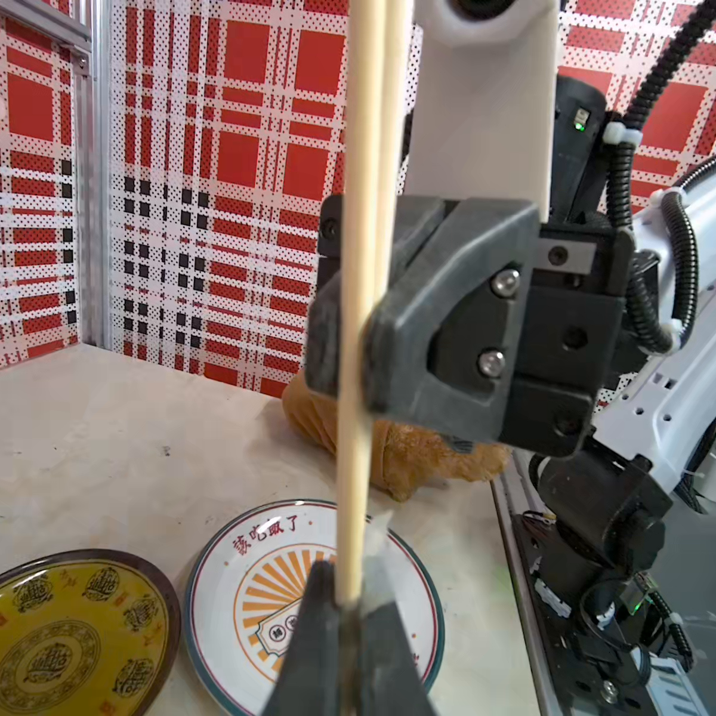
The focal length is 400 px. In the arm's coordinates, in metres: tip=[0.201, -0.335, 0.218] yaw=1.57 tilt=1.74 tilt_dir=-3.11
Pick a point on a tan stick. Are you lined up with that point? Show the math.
Tan stick: pixel (367, 207)
Going straight down, the gripper lands at: (344, 581)
Offset right in the picture ~ -0.011 m (measured in the arm's xy plane; from this camera angle, the point appears right of the landing spot)
Offset up in the picture ~ -0.018 m (measured in the arm's xy plane; from this camera angle, the point appears above the landing spot)
Picture right, in the arm's axes = (cos(yaw), sin(yaw)) = (cos(1.57), sin(1.57)) = (0.001, 1.000)
Picture up, in the arm's axes = (-sin(yaw), cos(yaw)) = (-1.000, 0.001)
Move = offset right * picture right + offset up * picture up = -0.011 * (0.001, 1.000) + (-0.018) * (-1.000, 0.001) = (0.018, -0.011) m
Target = tip + move = (0.201, -0.335) + (0.018, -0.011) = (0.219, -0.346) m
Length of the move = sqrt(0.018**2 + (-0.011)**2) = 0.021 m
Lined up (within 0.02 m)? 0.021 >= 0.02, so no
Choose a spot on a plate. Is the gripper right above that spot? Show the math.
Plate: pixel (61, 637)
Going straight down, the gripper lands at: (344, 581)
Offset right in the picture ~ -0.157 m
Offset up in the picture ~ 0.131 m (measured in the arm's xy plane; from this camera angle, the point appears below the landing spot)
Picture right, in the arm's axes = (cos(yaw), sin(yaw)) = (cos(1.57), sin(1.57)) = (0.001, 1.000)
Picture up, in the arm's axes = (-sin(yaw), cos(yaw)) = (-1.000, 0.001)
Move = offset right * picture right + offset up * picture up = -0.157 * (0.001, 1.000) + 0.131 * (-1.000, 0.001) = (-0.131, -0.157) m
Target = tip + move = (0.201, -0.335) + (-0.131, -0.157) = (0.070, -0.492) m
Length of the move = sqrt((-0.131)**2 + (-0.157)**2) = 0.204 m
Lined up (within 0.02 m)? 0.204 >= 0.02, so no
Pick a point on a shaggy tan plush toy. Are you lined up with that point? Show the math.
Shaggy tan plush toy: pixel (415, 456)
Going straight down, the gripper lands at: (344, 581)
Offset right in the picture ~ 0.104 m
Offset up in the picture ~ 0.313 m
Picture right, in the arm's axes = (cos(yaw), sin(yaw)) = (cos(1.57), sin(1.57)) = (0.001, 1.000)
Picture up, in the arm's axes = (-sin(yaw), cos(yaw)) = (-1.000, 0.001)
Move = offset right * picture right + offset up * picture up = 0.104 * (0.001, 1.000) + 0.313 * (-1.000, 0.001) = (-0.313, 0.104) m
Target = tip + move = (0.201, -0.335) + (-0.313, 0.104) = (-0.112, -0.231) m
Length of the move = sqrt((-0.313)**2 + 0.104**2) = 0.330 m
Lined up (within 0.02 m)? 0.330 >= 0.02, so no
